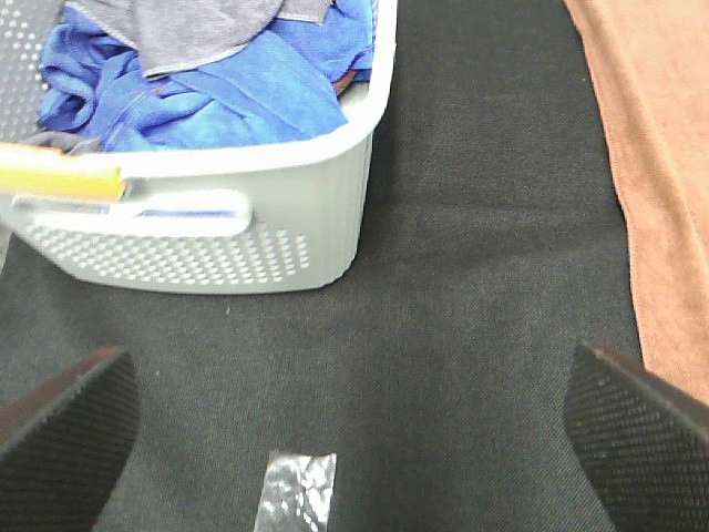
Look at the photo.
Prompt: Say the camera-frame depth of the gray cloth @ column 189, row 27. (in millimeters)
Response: 449 mm

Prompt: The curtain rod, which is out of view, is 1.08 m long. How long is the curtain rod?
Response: 1.08 m

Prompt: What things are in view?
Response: A pale basket of blue and grey cloths, an orange cloth, a shiny strip and two gripper fingers are in view on dark fabric.

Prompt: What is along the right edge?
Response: It is an orange cloth.

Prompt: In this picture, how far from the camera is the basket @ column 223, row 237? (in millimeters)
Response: 318 mm

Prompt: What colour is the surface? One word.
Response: Black

